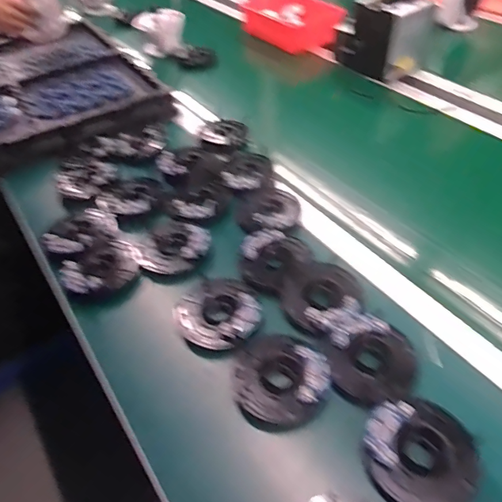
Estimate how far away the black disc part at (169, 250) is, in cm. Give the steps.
Opposite edges: (127, 239), (211, 239)
Actual size ≈ 12.1 cm
Apparent size = 211 - 127 = 84 px
Focal length ≈ 430 px
Distance from the camera = focal length * actual size / apparent size = 430 * 12.1 / 84 = 61.9 cm
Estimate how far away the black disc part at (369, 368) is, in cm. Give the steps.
Opposite edges: (332, 385), (415, 352)
Actual size ≈ 9.8 cm
Apparent size = sqrt((415 - 332)^2 + (385 - 352)^2) = 89 px
Distance from the camera = focal length * actual size / apparent size = 430 * 9.8 / 89 = 47.3 cm
